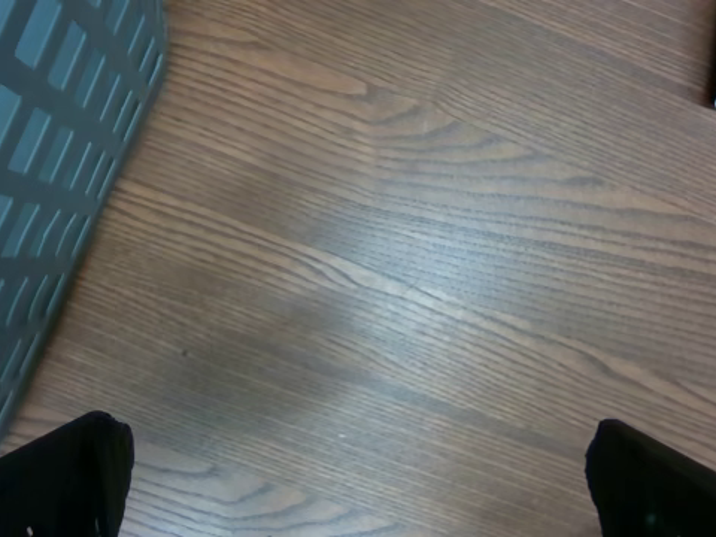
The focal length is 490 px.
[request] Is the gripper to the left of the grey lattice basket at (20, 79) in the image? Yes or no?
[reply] No.
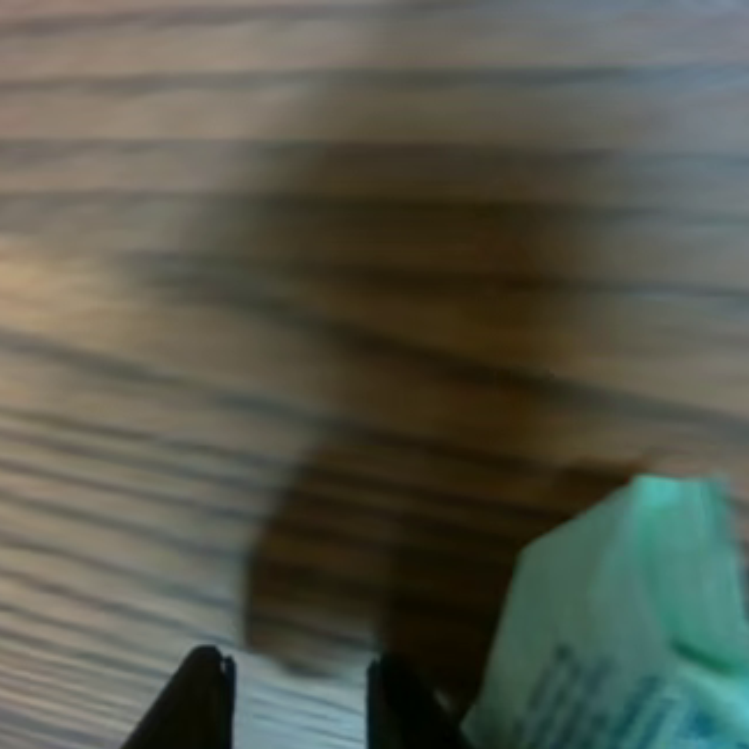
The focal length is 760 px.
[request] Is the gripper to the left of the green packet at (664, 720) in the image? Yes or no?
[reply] Yes.
